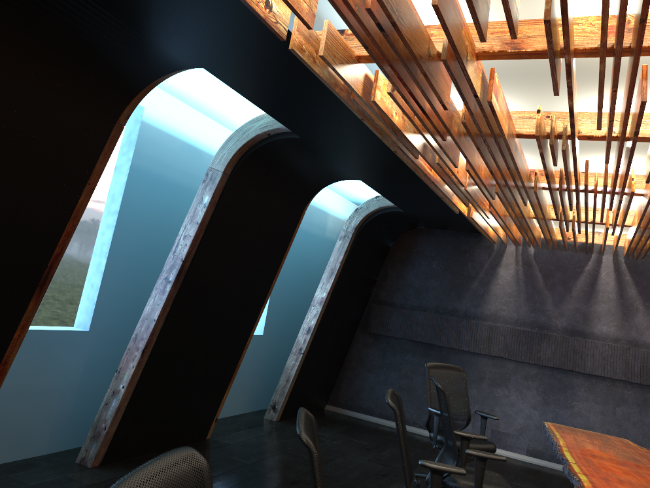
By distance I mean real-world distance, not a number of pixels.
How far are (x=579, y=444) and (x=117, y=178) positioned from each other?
5.00m

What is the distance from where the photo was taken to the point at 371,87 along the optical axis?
3511mm

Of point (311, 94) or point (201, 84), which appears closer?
point (311, 94)

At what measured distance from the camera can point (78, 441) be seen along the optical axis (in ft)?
18.6

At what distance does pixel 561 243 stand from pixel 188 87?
19.3 ft

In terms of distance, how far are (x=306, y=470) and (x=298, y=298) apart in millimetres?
3531

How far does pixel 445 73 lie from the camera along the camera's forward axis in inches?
128

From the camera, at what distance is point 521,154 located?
4.54m

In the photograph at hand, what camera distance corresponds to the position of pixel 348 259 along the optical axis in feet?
27.2

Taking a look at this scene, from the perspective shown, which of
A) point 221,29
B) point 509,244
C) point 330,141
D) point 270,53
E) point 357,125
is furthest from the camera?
point 509,244

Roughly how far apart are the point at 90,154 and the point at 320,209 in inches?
245

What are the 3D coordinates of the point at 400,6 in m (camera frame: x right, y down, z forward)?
(0.34, -1.05, 2.42)

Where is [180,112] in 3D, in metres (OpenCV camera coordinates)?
(-1.62, -1.46, 6.26)

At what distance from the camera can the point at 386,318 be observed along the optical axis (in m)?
9.46

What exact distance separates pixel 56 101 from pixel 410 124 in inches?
94.2

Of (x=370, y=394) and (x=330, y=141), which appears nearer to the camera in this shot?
(x=330, y=141)

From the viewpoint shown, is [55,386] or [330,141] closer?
[330,141]

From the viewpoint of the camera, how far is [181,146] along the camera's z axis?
6.37m

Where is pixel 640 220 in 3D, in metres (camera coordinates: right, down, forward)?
(3.03, -0.23, 5.55)

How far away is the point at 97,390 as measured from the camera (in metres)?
5.79

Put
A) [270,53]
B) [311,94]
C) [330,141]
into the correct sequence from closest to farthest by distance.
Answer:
[270,53], [311,94], [330,141]

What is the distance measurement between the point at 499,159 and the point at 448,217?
11.4 feet

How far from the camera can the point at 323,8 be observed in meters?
3.64
